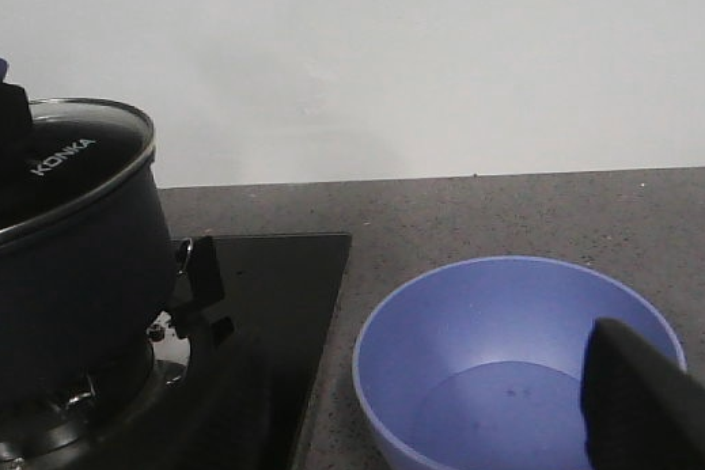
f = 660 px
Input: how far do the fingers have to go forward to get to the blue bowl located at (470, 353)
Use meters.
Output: approx. 0.227 meters
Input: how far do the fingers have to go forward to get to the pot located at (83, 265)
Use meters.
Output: approx. 0.173 meters
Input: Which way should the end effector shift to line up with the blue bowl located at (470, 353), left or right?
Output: right
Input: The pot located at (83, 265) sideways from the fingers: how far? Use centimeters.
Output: left by 15.4 centimeters
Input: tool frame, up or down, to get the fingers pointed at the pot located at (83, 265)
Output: down
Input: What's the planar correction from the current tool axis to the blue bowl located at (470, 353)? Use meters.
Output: right by 0.025 meters, down by 0.152 meters
